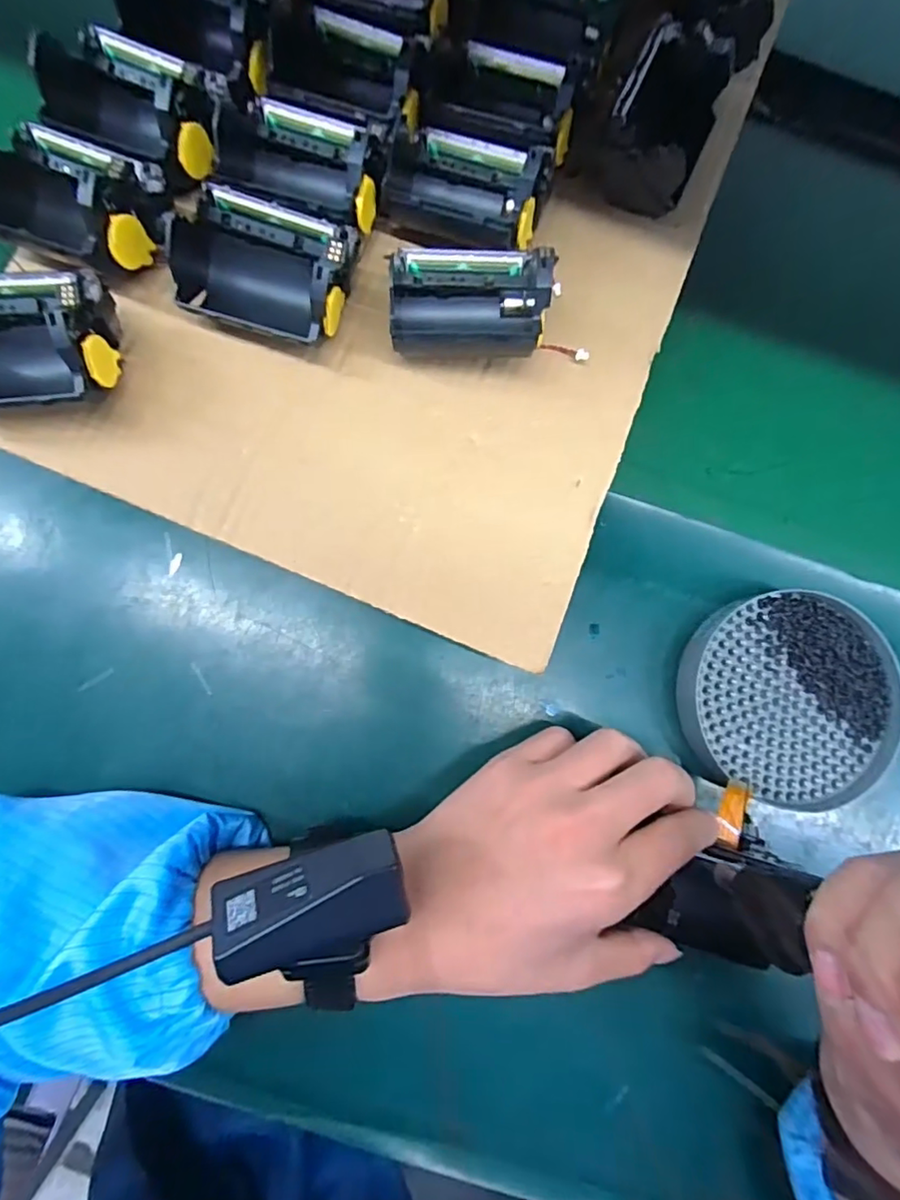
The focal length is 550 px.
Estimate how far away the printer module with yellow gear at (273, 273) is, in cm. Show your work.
Edges: (167, 234), (347, 298)
True span: about 8.3 cm
Span in the image = sqrt((347 - 167)^2 + (298 - 234)^2) = 191 px
Depth = focal length * true span / span in the image = 550 * 8.3 / 191 = 23.9 cm
